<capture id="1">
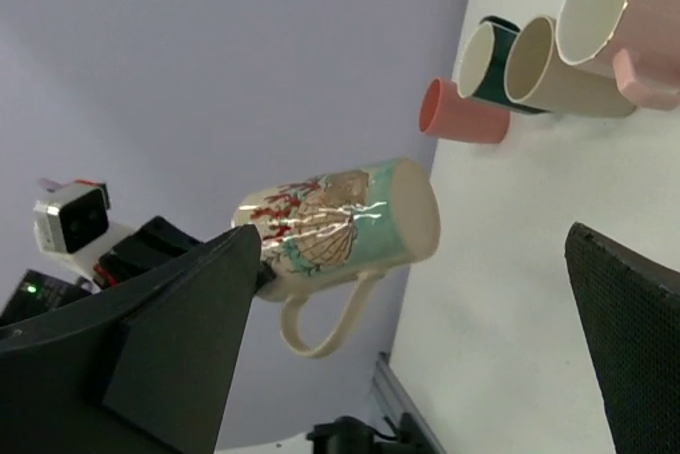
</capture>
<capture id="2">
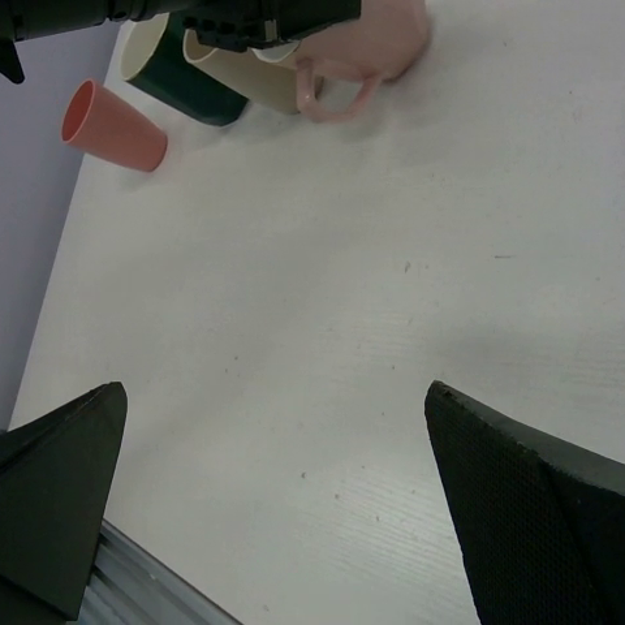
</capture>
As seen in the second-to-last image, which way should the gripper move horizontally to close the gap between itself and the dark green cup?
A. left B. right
B. right
